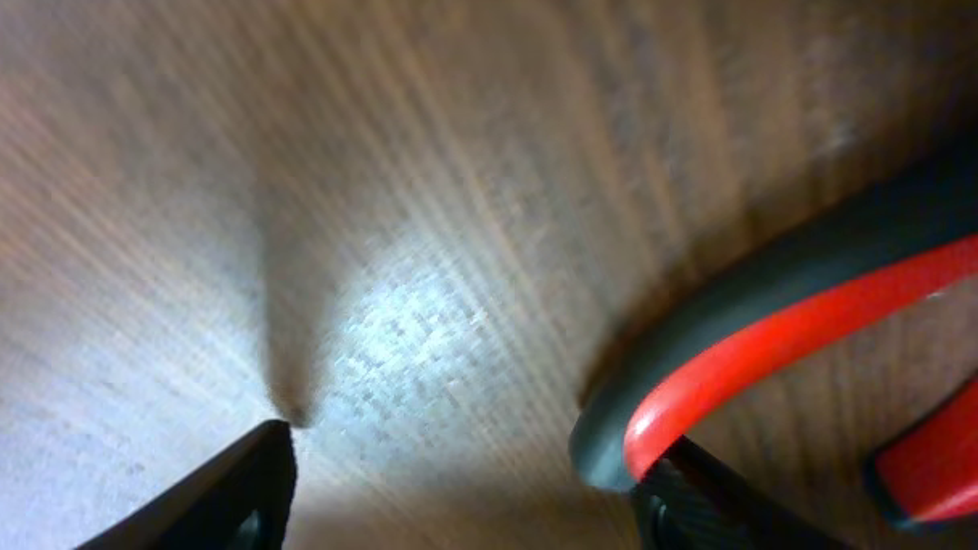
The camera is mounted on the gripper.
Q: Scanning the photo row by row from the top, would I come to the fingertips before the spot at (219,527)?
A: Yes
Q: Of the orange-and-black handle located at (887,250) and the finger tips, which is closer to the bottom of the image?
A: The finger tips
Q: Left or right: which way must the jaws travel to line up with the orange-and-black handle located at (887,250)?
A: Right
